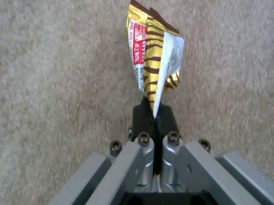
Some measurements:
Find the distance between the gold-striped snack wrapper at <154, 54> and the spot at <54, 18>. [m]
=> 0.118 m
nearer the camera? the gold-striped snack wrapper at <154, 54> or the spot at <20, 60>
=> the gold-striped snack wrapper at <154, 54>
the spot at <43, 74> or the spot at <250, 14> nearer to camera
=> the spot at <43, 74>
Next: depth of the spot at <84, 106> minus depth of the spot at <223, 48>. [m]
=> -0.022 m
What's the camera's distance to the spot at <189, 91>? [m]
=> 0.148 m
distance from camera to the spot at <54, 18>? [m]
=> 0.150 m
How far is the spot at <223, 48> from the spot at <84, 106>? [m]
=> 0.161 m
